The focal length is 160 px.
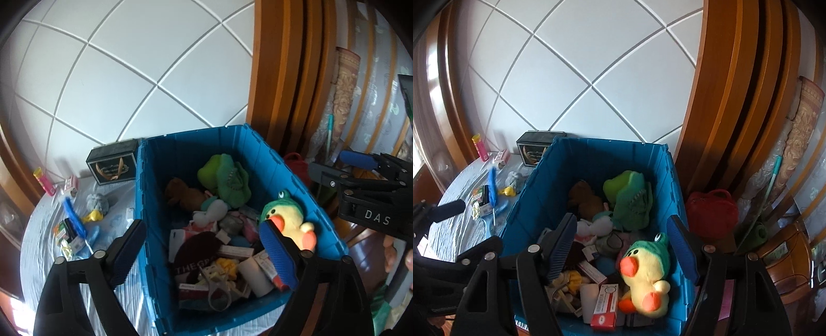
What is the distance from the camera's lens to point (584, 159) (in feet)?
1.969

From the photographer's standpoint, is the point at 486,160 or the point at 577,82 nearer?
the point at 577,82

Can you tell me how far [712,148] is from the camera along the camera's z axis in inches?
23.72

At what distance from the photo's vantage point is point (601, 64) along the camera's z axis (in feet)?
1.911

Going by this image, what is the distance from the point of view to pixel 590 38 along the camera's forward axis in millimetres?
506

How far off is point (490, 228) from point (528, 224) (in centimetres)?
41.9

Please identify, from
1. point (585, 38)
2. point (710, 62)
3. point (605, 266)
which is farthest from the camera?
point (585, 38)

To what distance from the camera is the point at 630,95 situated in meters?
0.660

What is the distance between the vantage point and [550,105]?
28.58 inches

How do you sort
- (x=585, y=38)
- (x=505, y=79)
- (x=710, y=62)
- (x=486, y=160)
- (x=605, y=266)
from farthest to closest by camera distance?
(x=486, y=160)
(x=505, y=79)
(x=585, y=38)
(x=710, y=62)
(x=605, y=266)

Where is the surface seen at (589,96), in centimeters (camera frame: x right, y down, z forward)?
(-13.8, -32.9, 68.5)

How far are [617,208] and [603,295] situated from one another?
295mm

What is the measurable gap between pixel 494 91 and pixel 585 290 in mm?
1071

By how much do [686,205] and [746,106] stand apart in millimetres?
520

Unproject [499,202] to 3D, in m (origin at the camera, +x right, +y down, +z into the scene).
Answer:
(-0.591, 0.164, 0.627)

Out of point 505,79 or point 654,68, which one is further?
point 505,79

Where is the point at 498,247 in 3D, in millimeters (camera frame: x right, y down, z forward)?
(-110, 70, 101)

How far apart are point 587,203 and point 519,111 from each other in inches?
26.00

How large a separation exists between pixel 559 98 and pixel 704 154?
28.57 inches

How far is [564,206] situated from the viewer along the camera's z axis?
588mm

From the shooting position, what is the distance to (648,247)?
291 millimetres

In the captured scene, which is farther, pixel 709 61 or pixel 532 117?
pixel 532 117

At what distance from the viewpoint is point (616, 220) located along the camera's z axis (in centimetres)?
51.8
